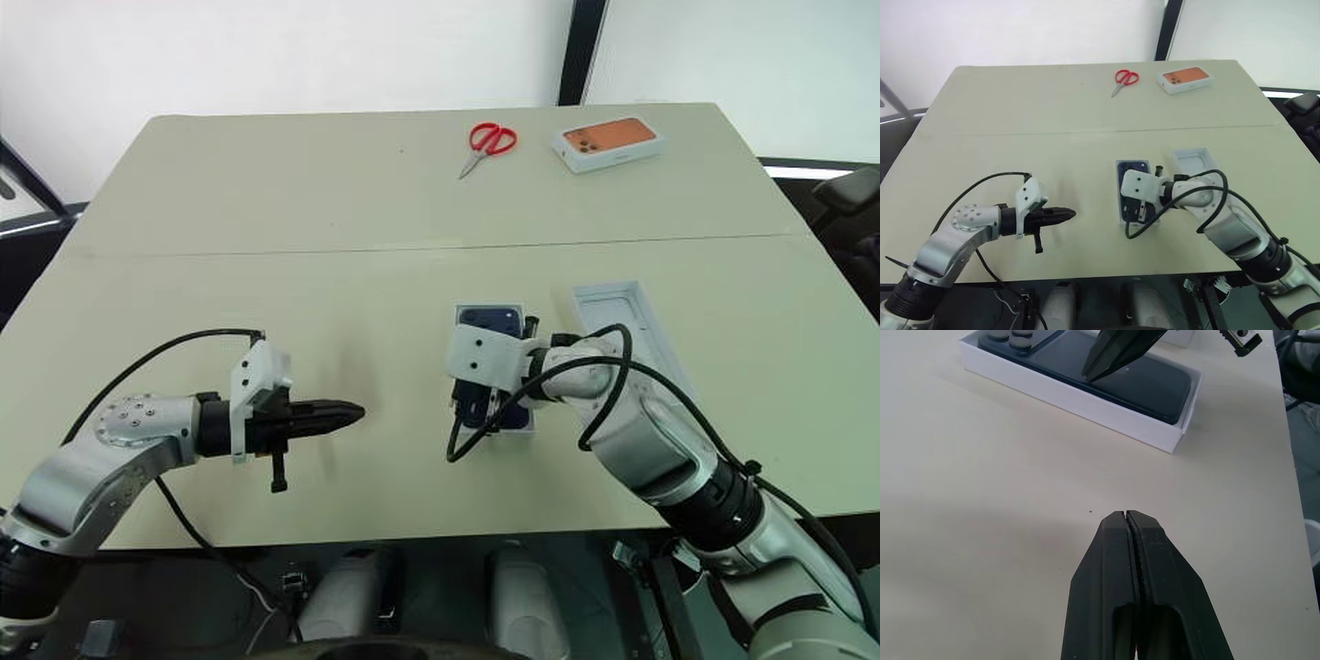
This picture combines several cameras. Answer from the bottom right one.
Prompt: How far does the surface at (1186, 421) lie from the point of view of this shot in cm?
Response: Roughly 19.4 cm from the viewpoint.

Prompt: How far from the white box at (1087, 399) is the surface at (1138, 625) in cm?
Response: It's about 16.7 cm.

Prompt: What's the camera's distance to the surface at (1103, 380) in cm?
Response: Maybe 19.9 cm.

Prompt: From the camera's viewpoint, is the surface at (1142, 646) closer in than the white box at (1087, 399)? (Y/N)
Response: Y

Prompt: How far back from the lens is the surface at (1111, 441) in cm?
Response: The depth is 20.0 cm.

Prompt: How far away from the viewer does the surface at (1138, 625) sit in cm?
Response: That's 6.1 cm.

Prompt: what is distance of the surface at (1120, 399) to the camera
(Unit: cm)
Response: Looks like 19.1 cm.

